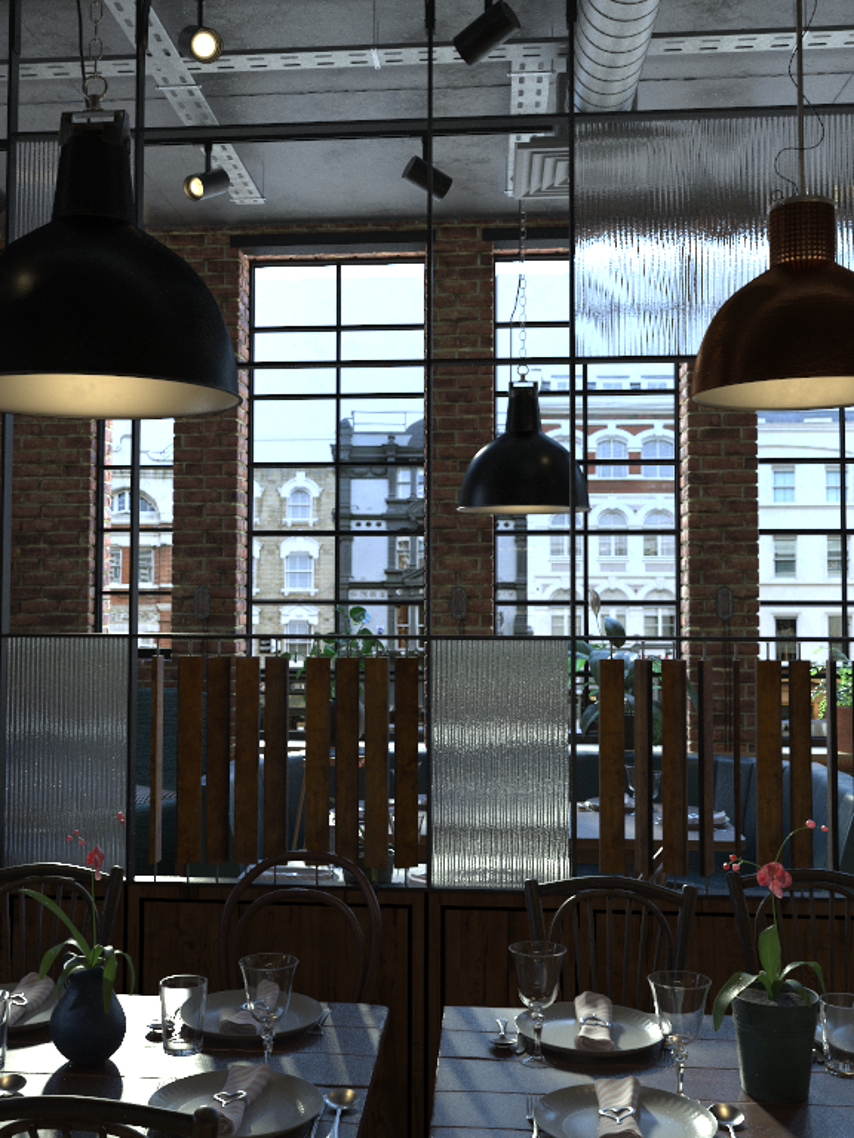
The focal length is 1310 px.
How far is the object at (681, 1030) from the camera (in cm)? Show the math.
Endpoints: (653, 972), (683, 1093)
Actual span ≈ 19.7 cm
Span in the image = √((683 - 653)² + (1093 - 972)²) = 125 px
Depth = focal length × actual span / span in the image = 1310 × 19.7 / 125 = 206.5 cm
